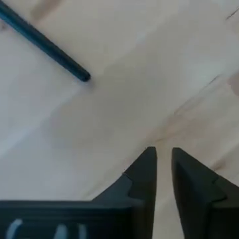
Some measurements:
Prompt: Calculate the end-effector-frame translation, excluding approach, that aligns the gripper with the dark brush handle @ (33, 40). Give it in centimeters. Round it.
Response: Approximately 7 cm to the left and 6 cm up.

